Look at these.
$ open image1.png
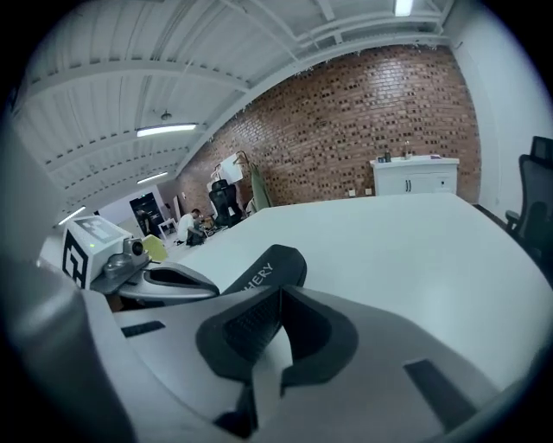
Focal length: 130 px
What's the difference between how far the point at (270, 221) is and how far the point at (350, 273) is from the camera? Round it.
The point at (270, 221) is 32 cm farther back.
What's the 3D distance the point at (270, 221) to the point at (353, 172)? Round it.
Best guess: 175 cm.
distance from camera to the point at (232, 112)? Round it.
215 cm.
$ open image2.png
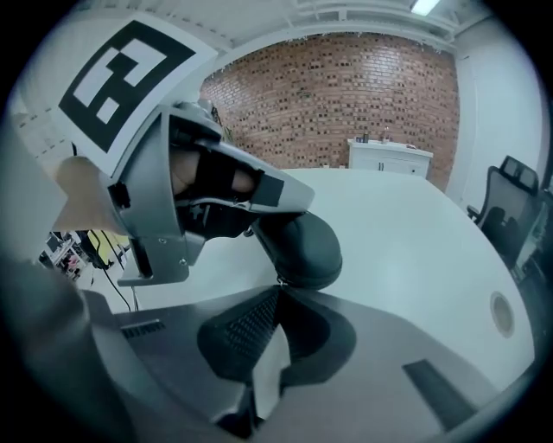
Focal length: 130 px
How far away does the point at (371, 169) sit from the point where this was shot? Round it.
Somewhere near 126 cm.
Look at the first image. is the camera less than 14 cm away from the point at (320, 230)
No
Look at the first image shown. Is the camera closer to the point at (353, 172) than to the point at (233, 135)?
Yes
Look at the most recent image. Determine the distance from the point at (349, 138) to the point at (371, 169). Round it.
Just about 61 cm.
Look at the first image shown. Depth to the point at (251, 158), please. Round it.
That's 248 cm.
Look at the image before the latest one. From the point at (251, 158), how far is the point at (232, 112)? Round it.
Approximately 108 cm.
